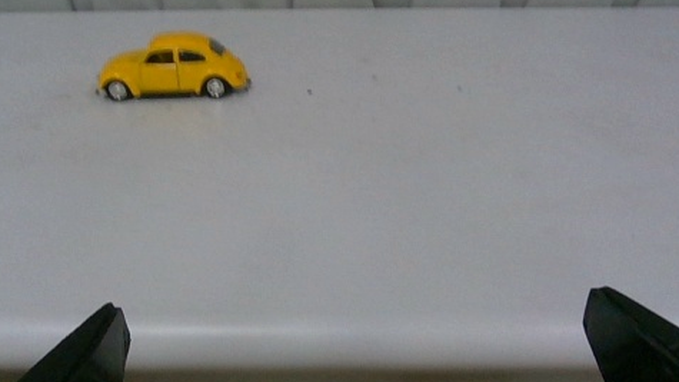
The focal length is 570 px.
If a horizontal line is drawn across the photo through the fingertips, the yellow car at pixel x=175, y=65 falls above it.
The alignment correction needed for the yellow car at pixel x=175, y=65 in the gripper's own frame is 10cm left and 8cm down.
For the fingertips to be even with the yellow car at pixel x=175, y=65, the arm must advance 38cm.
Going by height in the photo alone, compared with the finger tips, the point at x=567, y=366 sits lower.
